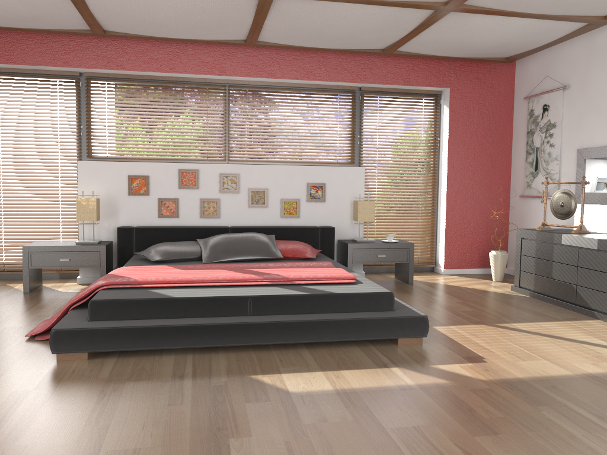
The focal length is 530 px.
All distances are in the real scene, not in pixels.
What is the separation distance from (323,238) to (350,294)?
84.1 inches

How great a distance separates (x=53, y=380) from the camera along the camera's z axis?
2600 mm

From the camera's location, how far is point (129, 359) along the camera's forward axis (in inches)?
115

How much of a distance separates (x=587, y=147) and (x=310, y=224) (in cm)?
275

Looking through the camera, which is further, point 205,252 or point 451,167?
point 451,167

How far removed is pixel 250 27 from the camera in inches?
182

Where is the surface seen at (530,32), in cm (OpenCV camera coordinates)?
(197, -170, 457)

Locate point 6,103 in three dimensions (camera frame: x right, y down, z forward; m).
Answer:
(-2.93, -1.23, 5.19)

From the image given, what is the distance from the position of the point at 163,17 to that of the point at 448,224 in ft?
12.1

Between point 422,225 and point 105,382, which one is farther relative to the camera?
point 422,225

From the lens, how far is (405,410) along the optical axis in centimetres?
230

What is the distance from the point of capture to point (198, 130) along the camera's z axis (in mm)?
5607

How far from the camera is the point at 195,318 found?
310 centimetres

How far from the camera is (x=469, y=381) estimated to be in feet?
8.72

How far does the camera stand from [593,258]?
13.3 feet

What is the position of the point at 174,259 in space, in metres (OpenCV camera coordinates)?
(-1.11, 0.28, 4.51)

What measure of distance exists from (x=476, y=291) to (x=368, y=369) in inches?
102

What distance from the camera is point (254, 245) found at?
468 centimetres

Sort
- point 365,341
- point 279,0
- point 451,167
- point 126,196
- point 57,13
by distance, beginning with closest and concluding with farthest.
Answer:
point 365,341
point 279,0
point 57,13
point 126,196
point 451,167

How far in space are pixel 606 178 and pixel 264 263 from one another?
3229 millimetres

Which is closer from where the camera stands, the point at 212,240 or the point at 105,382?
the point at 105,382

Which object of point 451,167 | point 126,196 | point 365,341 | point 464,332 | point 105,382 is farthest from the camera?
point 451,167

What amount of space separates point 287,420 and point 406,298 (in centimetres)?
266
